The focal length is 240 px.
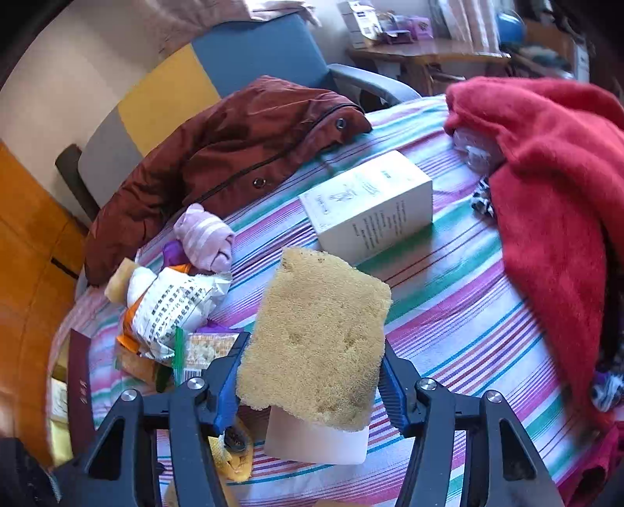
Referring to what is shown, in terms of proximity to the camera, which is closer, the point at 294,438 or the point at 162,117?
the point at 294,438

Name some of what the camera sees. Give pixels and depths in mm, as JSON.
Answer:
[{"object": "tan sponge", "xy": [316, 335], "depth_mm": 99}, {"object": "white foam block", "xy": [316, 445], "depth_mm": 104}]

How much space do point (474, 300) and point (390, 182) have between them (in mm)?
105

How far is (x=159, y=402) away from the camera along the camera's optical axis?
0.210 feet

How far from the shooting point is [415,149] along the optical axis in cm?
23.7

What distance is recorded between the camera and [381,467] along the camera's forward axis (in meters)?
0.11

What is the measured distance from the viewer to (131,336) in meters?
0.18

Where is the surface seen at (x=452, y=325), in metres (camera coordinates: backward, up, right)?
(-0.140, -0.035, 0.097)

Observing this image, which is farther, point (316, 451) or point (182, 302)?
point (182, 302)

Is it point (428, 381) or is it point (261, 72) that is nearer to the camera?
point (428, 381)

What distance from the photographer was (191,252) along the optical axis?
234 mm

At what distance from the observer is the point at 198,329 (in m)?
0.18

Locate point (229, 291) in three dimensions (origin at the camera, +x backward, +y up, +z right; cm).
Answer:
(-23.0, -1.8, -8.1)

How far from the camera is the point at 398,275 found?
176 millimetres

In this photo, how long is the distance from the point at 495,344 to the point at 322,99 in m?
0.33

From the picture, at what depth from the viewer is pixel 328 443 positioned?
10.4 cm

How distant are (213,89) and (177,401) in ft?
2.87

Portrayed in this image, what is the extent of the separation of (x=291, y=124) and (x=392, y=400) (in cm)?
31.6
